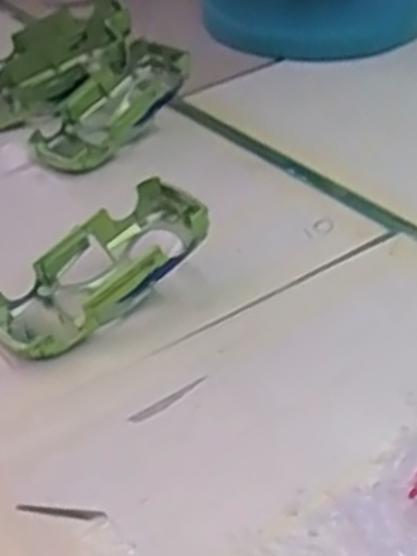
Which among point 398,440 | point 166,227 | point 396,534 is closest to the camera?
point 396,534

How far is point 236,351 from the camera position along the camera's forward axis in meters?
0.487

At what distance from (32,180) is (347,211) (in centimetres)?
21.2

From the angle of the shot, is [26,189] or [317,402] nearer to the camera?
[317,402]

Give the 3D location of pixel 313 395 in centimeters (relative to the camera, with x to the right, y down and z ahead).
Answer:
(5.2, 5.9, 45.7)

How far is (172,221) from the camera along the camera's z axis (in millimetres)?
546

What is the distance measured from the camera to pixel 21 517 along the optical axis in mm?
397

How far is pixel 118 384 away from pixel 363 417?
0.404 ft

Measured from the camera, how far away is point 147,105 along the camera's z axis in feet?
2.170

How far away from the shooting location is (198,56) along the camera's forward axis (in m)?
0.772

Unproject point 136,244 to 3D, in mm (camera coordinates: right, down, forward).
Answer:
(-42, -19, 538)

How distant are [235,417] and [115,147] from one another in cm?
26.4

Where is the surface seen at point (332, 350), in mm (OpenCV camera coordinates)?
(66, 39, 488)

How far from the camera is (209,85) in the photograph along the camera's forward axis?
75.6cm

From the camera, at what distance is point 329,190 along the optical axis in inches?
23.78

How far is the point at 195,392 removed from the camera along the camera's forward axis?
46.1 centimetres

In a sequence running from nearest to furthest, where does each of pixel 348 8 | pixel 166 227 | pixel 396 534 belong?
pixel 396 534 < pixel 166 227 < pixel 348 8

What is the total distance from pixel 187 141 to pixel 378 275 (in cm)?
19.6

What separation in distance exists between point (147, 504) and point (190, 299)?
0.149 meters

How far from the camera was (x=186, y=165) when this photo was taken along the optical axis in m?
0.643

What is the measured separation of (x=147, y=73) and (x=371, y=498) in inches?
15.98

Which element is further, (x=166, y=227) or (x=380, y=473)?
(x=166, y=227)

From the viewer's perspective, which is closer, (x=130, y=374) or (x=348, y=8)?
(x=130, y=374)
